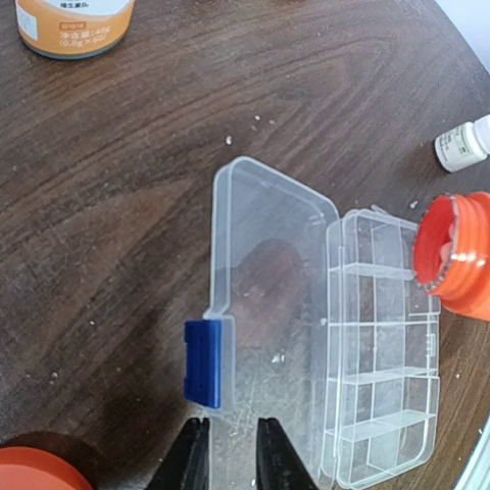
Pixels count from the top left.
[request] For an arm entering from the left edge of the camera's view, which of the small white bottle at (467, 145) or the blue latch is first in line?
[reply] the blue latch
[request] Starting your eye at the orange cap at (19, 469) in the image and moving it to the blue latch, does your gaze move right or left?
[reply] right
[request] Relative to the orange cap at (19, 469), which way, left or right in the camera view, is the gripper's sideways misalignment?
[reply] right
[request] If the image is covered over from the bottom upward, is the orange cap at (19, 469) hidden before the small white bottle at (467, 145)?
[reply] yes
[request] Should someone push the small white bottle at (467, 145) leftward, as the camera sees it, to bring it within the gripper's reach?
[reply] yes
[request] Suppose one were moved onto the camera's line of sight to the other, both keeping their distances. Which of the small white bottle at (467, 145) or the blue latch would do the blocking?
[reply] the blue latch
